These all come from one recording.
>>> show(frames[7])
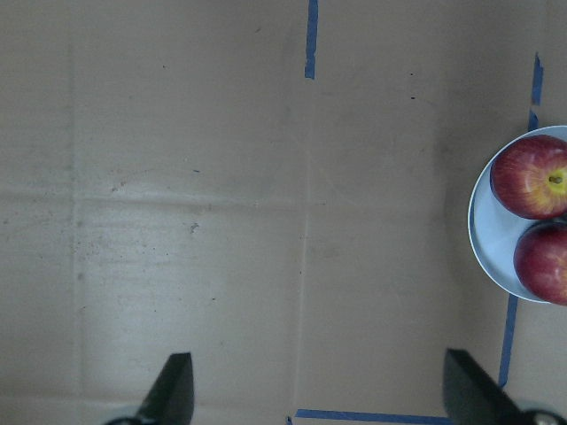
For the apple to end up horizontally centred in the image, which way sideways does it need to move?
left
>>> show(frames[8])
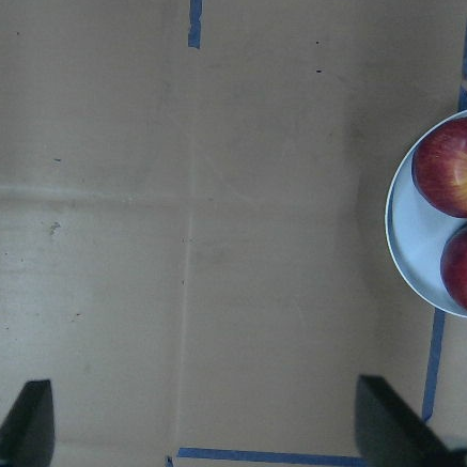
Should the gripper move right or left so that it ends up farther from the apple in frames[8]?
left
